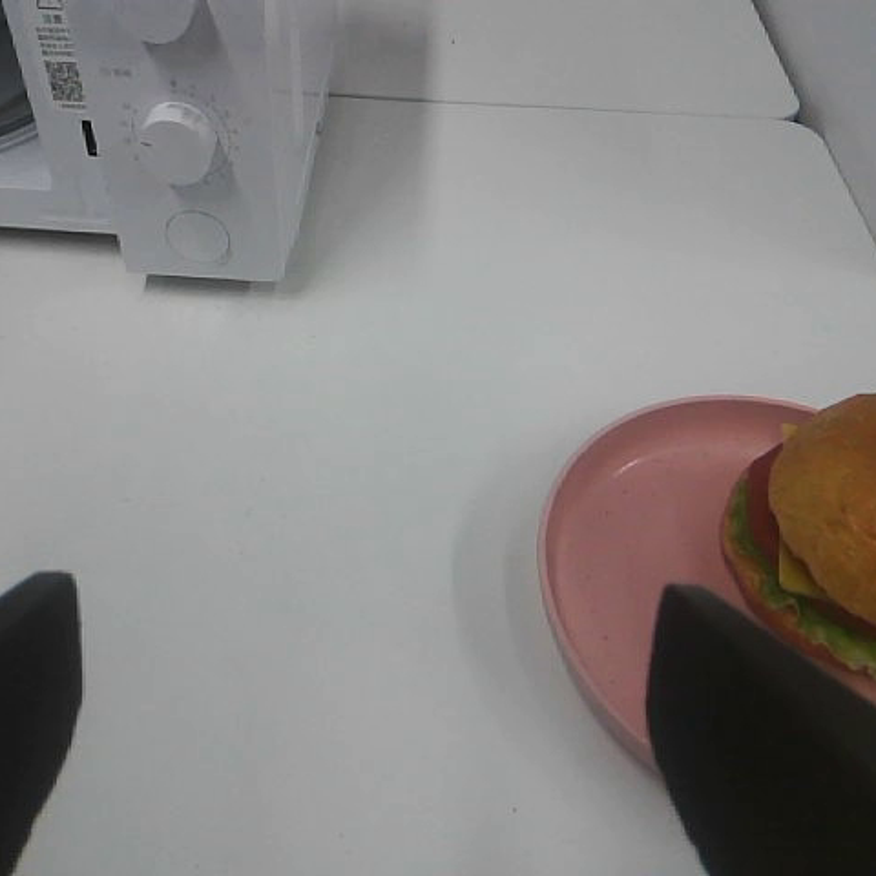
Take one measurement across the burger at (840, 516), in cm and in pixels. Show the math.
True size ≈ 10.2 cm
Endpoints: (840, 402), (840, 665)
Apparent size = 665 - 402 = 263 px
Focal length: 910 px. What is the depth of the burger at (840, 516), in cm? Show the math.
Distance = focal length * true size / apparent size = 910 * 10.2 / 263 = 35.3 cm
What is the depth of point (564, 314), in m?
0.528
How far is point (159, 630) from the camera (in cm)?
39.7
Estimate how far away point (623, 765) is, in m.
0.356
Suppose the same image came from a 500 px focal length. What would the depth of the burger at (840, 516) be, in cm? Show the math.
Distance = focal length * true size / apparent size = 500 * 10.2 / 263 = 19.4 cm
